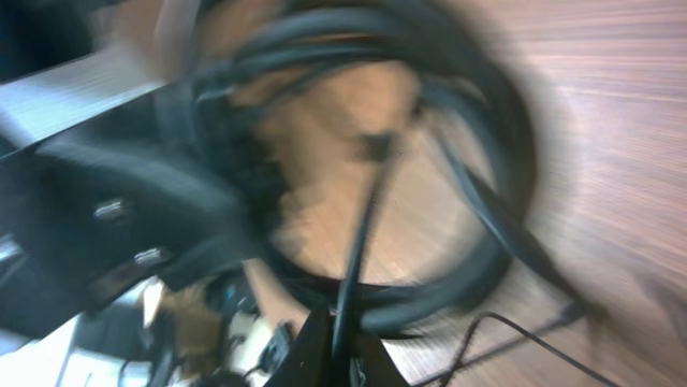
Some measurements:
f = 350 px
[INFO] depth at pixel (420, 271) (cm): 38.6
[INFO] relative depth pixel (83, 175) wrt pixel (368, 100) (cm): -45.7
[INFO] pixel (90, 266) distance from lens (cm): 12.3
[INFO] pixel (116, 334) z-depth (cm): 216.9
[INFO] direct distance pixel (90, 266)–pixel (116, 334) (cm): 258.4
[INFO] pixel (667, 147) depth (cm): 23.9
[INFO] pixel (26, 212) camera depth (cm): 10.6
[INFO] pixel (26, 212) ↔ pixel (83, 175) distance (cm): 2.6
